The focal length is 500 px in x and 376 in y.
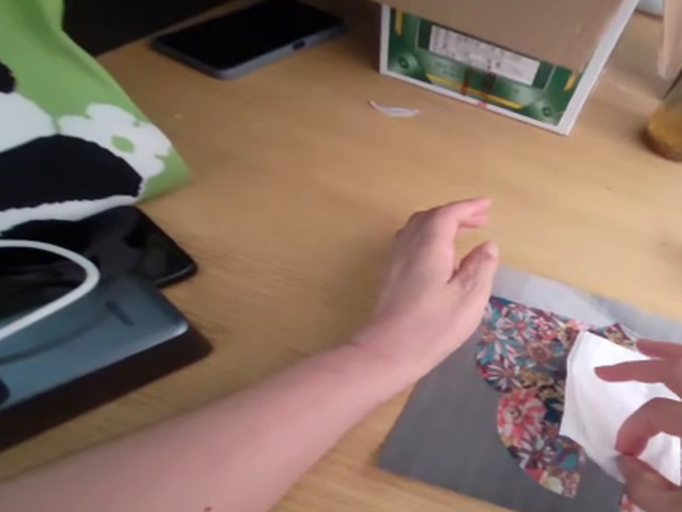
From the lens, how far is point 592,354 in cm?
28.7

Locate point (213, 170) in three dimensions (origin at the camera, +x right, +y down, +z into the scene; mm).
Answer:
(-84, -79, 418)

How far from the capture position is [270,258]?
36.1cm

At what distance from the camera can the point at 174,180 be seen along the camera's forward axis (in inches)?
15.00

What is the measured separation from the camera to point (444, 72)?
0.465 metres

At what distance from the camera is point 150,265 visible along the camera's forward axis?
1.558ft

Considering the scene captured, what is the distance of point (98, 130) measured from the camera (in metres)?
0.344

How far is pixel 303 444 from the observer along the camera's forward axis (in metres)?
0.235

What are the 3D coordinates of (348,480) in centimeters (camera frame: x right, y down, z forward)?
(0.3, 15.6, 25.7)

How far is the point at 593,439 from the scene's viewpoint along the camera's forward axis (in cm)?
21.4

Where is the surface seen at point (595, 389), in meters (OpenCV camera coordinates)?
(0.147, 0.104, 0.259)

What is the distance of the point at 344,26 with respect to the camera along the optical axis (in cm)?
54.6
